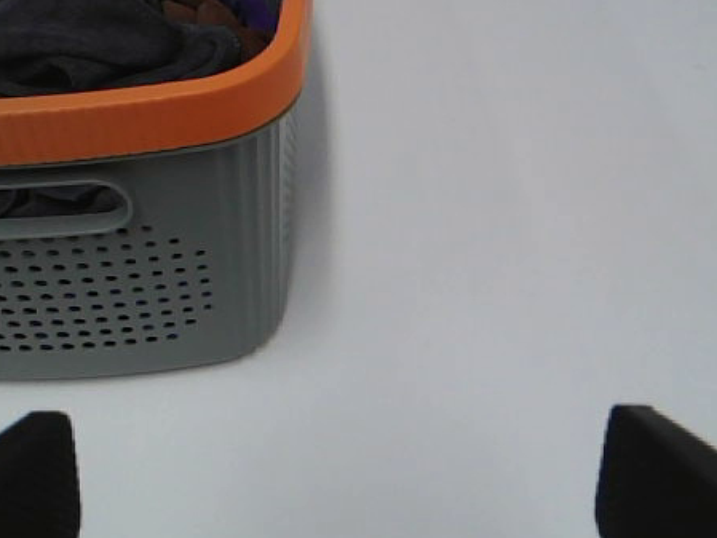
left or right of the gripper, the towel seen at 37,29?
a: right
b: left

b: left

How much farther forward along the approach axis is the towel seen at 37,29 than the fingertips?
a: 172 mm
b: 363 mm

b: 363 mm

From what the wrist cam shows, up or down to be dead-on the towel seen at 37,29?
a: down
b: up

b: up

